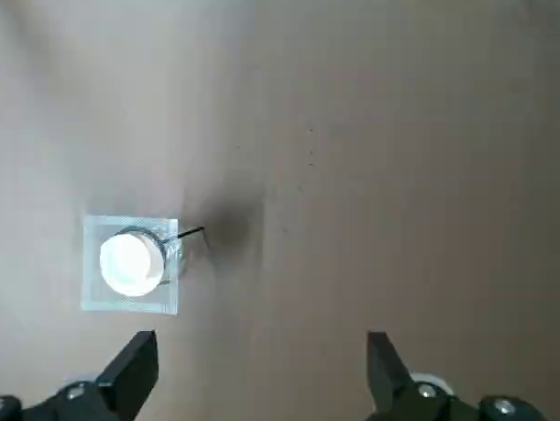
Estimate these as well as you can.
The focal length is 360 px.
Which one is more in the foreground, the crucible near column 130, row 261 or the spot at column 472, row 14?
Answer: The crucible near column 130, row 261, I think.
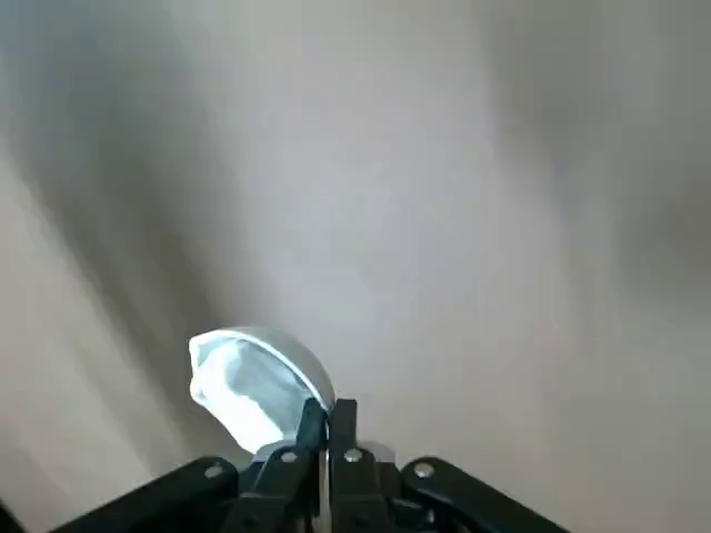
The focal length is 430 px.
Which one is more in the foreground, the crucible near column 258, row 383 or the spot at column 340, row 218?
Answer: The crucible near column 258, row 383, I think.
